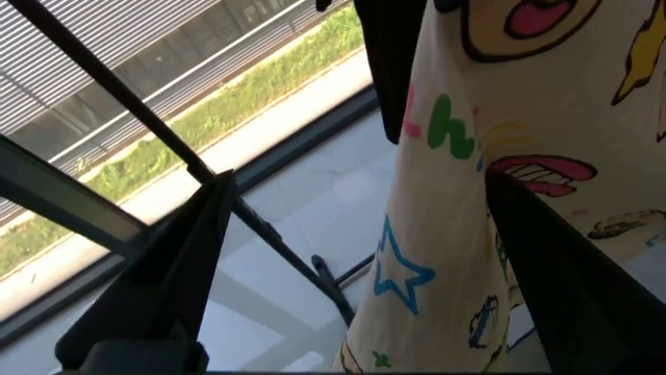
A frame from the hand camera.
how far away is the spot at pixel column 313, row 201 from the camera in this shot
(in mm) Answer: roughly 1123 millimetres
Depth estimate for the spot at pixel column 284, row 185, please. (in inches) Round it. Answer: roughly 47 inches
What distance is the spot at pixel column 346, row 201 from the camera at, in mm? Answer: roughly 1085 millimetres
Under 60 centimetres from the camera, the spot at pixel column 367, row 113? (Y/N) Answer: N
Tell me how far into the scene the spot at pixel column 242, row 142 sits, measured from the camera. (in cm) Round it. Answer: roughly 127 centimetres
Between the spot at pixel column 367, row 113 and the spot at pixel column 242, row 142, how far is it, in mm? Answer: roughly 475 millimetres
